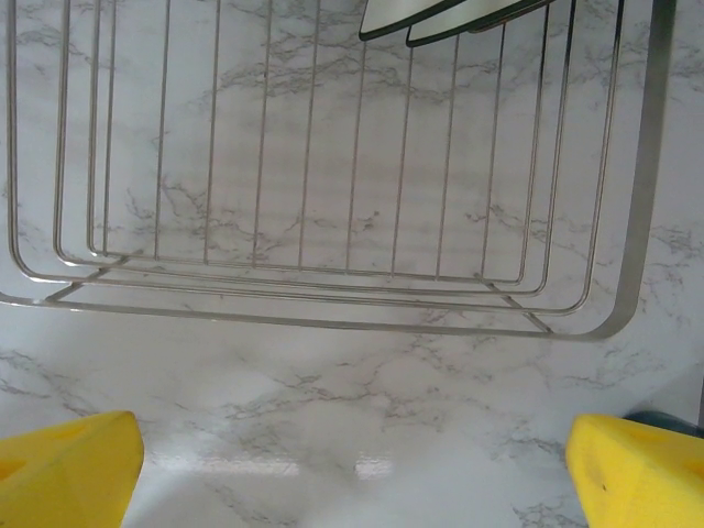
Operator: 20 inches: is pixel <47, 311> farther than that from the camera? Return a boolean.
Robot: false
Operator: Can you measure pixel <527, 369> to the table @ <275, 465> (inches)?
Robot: 7.8 inches
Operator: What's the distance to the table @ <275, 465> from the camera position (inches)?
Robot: 12.3 inches
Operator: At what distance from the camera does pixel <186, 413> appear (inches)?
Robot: 11.9 inches
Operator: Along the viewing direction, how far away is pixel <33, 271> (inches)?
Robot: 11.3 inches
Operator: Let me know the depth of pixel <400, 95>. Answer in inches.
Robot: 11.8 inches
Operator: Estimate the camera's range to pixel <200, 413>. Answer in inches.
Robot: 12.0 inches
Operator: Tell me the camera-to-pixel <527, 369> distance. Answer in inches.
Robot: 12.7 inches
